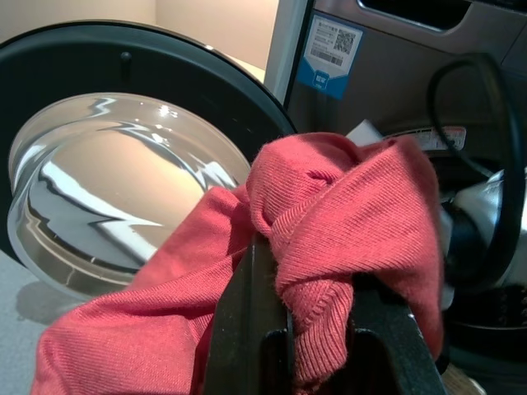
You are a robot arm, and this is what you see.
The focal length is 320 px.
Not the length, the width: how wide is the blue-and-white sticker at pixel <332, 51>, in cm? Roughly 5.7 centimetres.
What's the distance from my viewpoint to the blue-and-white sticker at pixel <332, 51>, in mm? Looks like 344 millimetres.
